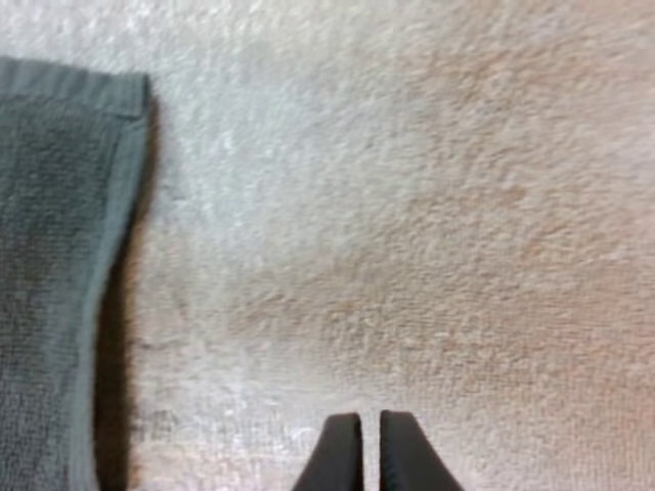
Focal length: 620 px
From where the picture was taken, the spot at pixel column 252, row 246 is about 218 millimeters away.
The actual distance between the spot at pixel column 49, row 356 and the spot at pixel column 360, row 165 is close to 127 millimeters.
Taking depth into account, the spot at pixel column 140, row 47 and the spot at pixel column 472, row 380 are 163 millimeters apart.
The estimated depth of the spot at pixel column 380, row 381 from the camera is 222 millimeters.
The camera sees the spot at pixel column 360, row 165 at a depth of 215 millimeters.
